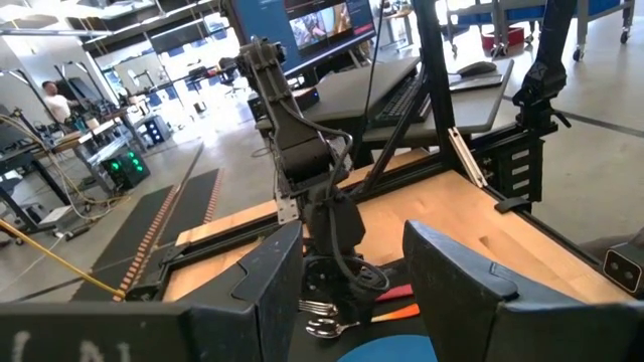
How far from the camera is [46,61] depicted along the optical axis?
4583mm

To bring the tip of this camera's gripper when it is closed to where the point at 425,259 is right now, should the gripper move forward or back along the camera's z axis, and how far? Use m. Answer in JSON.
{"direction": "back", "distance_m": 0.021}

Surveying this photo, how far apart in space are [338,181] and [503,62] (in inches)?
42.87

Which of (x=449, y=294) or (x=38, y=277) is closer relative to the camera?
(x=449, y=294)

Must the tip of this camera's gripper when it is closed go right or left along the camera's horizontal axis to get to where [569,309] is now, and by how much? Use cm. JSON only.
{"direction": "right", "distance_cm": 2.3}

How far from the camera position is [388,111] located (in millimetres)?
1002

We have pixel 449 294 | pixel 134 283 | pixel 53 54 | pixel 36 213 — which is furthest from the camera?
pixel 53 54

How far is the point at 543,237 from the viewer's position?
530 millimetres

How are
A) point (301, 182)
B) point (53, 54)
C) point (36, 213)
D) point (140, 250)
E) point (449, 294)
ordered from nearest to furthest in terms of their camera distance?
point (449, 294) → point (301, 182) → point (140, 250) → point (36, 213) → point (53, 54)

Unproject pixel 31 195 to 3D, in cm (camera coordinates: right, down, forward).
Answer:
(-389.5, 14.9, 428.8)

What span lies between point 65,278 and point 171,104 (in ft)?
11.532

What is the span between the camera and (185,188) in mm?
3824

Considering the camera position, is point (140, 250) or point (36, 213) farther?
point (36, 213)

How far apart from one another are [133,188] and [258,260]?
16.766 feet

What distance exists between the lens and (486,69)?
3.703 ft

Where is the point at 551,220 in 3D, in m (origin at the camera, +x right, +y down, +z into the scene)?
(1.224, 0.196, 1.739)

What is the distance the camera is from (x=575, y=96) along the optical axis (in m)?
2.927

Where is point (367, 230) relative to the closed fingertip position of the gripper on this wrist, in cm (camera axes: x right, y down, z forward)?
(8.2, 7.9, 58.3)

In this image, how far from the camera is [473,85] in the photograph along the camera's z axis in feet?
3.397

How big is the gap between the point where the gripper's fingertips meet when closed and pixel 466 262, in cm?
4.2

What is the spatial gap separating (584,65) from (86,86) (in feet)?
21.395

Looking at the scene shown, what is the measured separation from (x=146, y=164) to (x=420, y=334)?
5.715 m

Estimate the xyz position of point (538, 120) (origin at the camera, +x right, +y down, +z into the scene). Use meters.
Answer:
(0.526, -0.158, 0.792)

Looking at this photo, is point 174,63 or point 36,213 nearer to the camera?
point 36,213

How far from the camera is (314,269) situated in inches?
16.26

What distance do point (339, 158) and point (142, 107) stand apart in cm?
589.9

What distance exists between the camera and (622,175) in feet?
6.132
